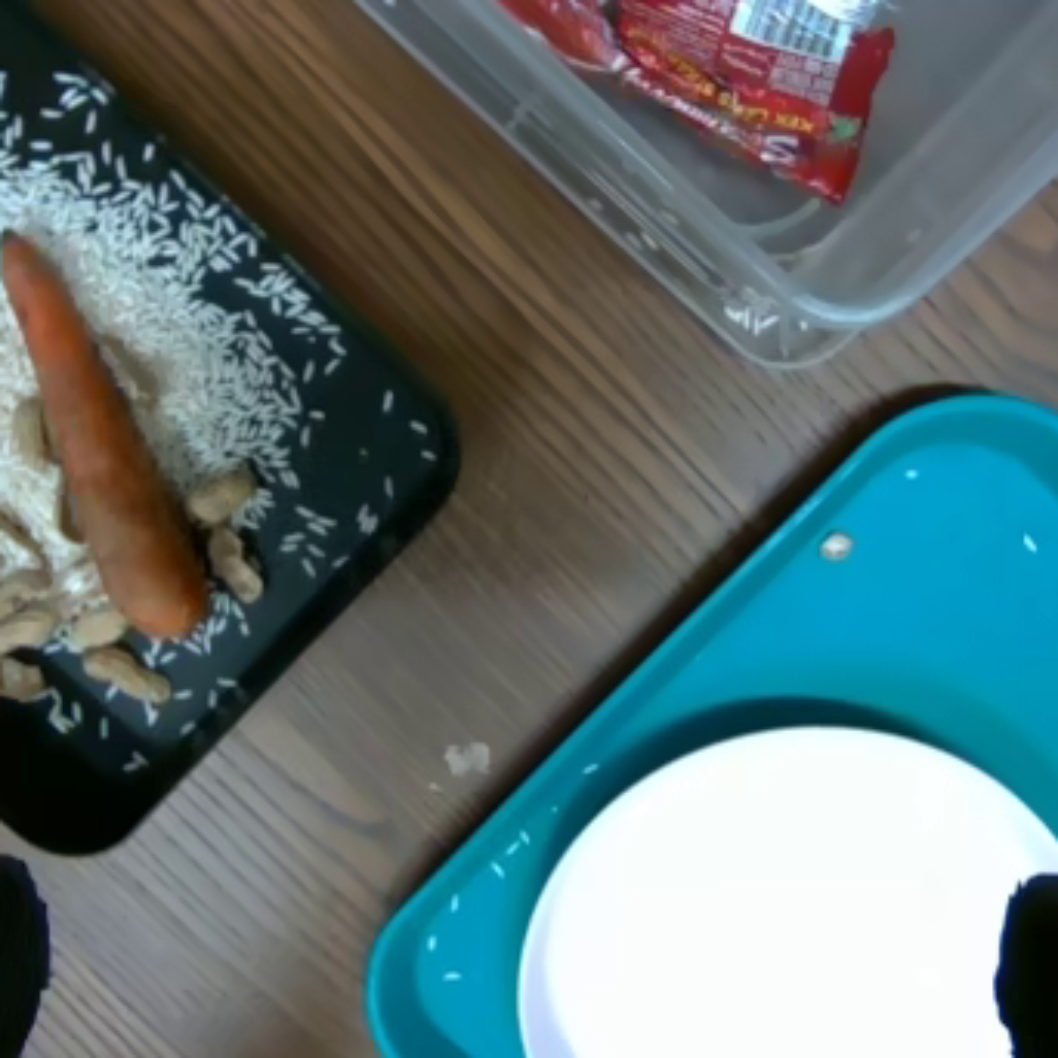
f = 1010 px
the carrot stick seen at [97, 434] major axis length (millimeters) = 126
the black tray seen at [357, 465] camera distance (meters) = 0.32
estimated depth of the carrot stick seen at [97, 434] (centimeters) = 30
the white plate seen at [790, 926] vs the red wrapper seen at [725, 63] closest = red wrapper
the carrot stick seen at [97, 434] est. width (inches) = 1
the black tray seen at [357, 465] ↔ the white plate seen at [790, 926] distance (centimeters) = 21
